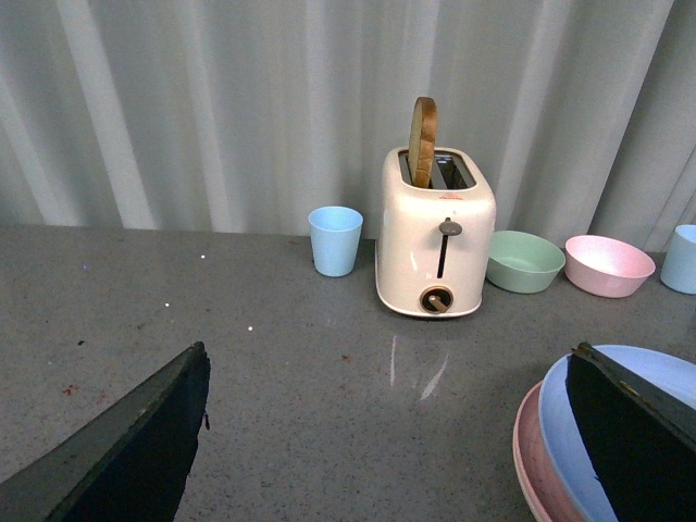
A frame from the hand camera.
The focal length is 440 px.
What forward distance along the tool axis separates the fingertips from the light blue plate located at (668, 372) in m? Answer in JSON.

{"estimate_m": 0.222}

Give the up/down error between the gripper's forward axis and the light blue plate located at (668, 372), measured in the wrist camera view. Give it in m. Answer in JSON. Use signs: + is up.

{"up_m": -0.217}

How much should the claw move across and up or down to aim at the pink round matte plate located at (549, 502) in m? Answer in JSON. Count right and up as positive.

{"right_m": 0.156, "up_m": -0.271}

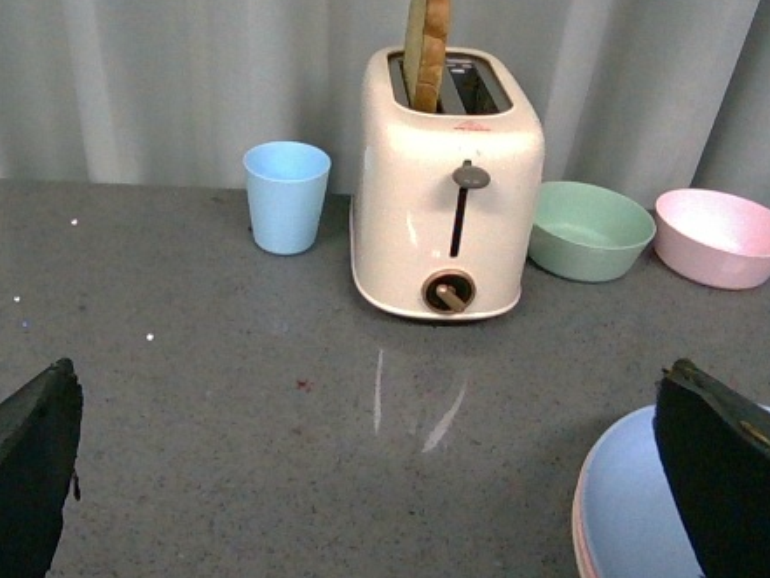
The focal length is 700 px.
What forward distance along the tool axis separates the fingertips from the toaster in m? Answer in JSON.

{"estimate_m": 0.364}

